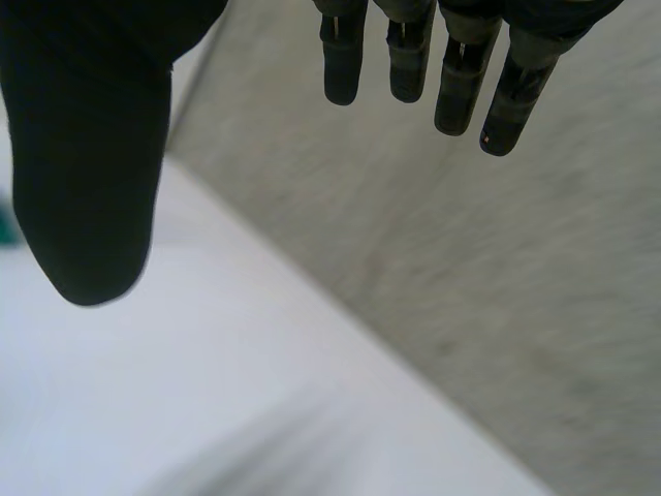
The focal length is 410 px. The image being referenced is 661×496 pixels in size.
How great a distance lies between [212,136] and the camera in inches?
36.22

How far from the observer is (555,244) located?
60.4cm

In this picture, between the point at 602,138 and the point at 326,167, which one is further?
the point at 326,167

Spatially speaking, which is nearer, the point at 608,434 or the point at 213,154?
the point at 608,434

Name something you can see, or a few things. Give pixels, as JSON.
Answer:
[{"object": "towel", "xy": [6, 221]}]

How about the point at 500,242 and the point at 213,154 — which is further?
the point at 213,154

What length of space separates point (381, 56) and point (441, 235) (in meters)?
0.34

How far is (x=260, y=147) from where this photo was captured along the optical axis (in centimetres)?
85.5

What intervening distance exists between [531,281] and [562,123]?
0.24 m

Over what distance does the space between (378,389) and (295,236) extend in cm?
34.5

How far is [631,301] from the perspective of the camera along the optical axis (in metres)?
0.56

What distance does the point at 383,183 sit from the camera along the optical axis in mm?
730

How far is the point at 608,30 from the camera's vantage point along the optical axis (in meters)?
0.56

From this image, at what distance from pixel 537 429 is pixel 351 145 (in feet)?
1.84

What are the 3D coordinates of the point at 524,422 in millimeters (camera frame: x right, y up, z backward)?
(307, -276, -627)

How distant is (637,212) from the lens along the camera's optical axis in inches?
21.80

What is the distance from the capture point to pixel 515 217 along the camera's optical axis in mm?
628

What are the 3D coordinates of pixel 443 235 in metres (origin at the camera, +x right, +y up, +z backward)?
(0.196, 0.016, -0.683)
